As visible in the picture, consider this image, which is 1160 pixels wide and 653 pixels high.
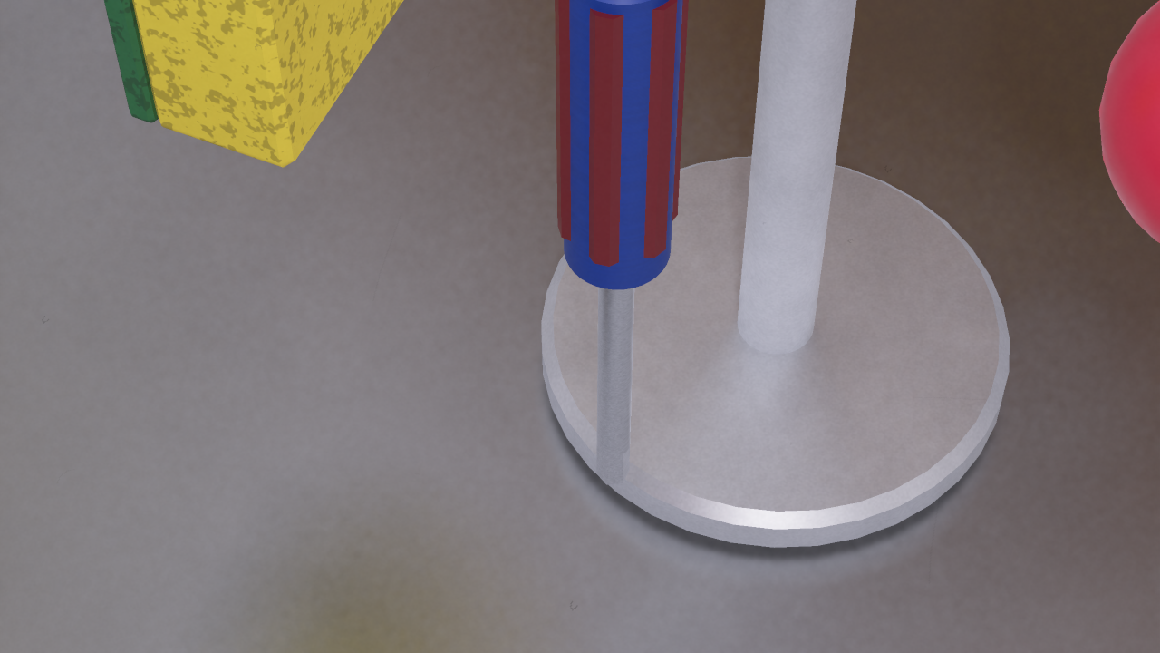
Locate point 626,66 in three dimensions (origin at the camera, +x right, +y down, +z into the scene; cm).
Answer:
(0.7, -3.7, 32.8)

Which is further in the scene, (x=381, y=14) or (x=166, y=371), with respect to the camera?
(x=166, y=371)

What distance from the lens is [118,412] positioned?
1.873 feet

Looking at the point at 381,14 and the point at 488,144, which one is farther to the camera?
the point at 488,144

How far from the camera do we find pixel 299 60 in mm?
447

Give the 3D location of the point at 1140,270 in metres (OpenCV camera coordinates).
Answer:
(0.146, -0.015, 0.598)

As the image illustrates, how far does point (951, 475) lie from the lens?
1.798 ft

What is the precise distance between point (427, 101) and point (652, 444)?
5.47 inches

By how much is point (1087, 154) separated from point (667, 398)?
14.9cm

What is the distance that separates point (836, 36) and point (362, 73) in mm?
199

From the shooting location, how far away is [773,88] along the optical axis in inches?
19.42

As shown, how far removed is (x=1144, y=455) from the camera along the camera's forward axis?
0.56 m

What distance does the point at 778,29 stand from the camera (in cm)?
47.9

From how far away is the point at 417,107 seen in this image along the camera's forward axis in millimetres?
633

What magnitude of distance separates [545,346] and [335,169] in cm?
9.0

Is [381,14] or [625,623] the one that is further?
[625,623]

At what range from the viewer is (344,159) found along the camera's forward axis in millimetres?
622
